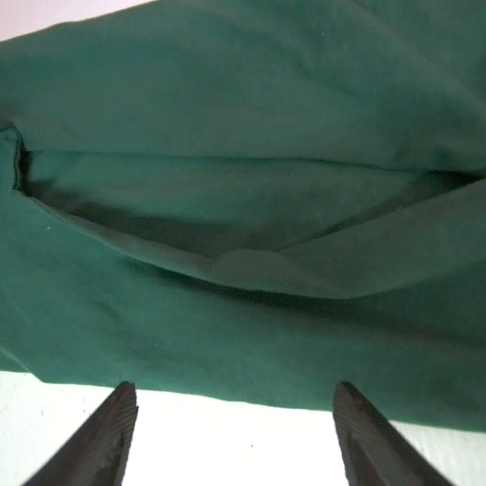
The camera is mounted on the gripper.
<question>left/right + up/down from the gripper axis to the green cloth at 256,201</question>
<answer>right 0.7 inches, then up 1.3 inches</answer>
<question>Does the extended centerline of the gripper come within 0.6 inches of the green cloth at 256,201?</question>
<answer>no</answer>
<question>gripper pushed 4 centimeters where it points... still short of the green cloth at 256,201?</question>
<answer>yes</answer>
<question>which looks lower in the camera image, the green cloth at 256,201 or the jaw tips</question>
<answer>the jaw tips</answer>
